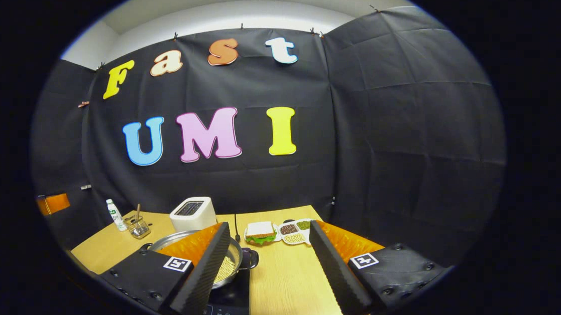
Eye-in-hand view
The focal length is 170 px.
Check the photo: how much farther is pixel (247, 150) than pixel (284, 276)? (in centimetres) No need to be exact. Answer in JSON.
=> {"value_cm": 56}
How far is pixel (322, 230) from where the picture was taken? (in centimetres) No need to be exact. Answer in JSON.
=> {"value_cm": 12}
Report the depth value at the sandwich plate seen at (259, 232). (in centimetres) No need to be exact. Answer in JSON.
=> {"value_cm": 52}
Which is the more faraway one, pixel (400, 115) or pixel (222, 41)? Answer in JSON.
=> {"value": "pixel (222, 41)"}
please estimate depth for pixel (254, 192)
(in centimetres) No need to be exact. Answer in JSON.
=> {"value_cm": 94}
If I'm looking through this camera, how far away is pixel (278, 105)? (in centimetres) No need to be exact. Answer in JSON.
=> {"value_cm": 91}
